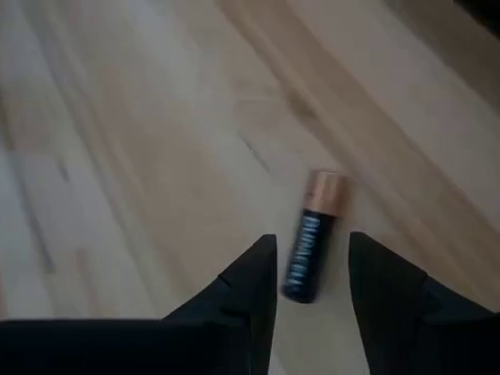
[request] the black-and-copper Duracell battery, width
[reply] 1.1 cm wide.
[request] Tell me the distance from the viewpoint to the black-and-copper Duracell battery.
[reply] I'd say 12.6 cm.
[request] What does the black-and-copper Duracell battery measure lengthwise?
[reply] 4.9 cm.
